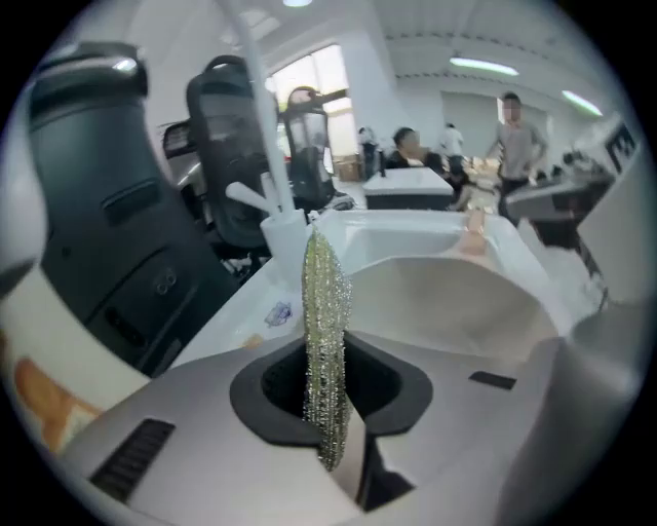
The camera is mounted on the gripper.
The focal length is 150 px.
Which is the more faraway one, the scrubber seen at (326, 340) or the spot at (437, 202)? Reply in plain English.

The spot at (437, 202) is further.

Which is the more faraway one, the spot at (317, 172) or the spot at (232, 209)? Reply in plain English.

The spot at (317, 172) is further.

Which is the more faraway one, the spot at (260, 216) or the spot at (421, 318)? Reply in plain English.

The spot at (260, 216) is further.

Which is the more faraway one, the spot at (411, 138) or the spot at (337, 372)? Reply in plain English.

The spot at (411, 138) is further.

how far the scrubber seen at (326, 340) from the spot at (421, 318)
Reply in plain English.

Around 8.7 inches.

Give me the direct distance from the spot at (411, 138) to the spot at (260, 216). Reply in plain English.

~63.6 inches

